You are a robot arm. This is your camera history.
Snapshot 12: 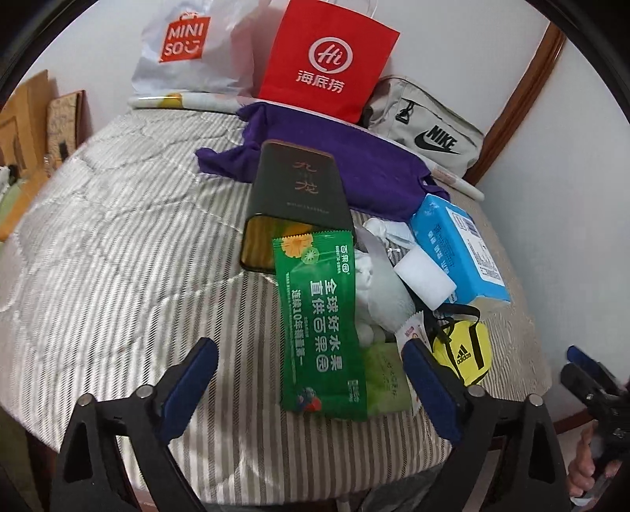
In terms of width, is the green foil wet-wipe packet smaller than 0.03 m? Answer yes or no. No.
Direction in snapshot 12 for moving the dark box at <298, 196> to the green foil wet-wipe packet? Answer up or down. Down.
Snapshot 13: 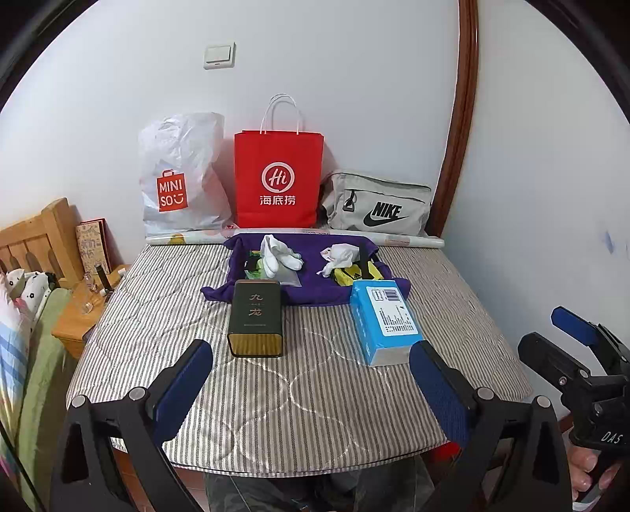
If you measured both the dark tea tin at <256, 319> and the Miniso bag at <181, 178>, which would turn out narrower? The dark tea tin.
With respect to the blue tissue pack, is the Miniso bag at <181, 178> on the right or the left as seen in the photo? Left.
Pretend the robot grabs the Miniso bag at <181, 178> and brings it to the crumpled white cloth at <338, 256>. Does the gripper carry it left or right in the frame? Right.
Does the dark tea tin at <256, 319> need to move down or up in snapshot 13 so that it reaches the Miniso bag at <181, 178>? Up.
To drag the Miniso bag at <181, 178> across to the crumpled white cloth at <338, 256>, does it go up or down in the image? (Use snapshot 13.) Down.
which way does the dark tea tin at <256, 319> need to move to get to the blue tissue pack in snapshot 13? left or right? Right.
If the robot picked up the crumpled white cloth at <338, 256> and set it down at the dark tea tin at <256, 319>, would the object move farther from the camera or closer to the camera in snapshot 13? Closer.
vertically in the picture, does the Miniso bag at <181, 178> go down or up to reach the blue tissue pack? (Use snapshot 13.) Down.
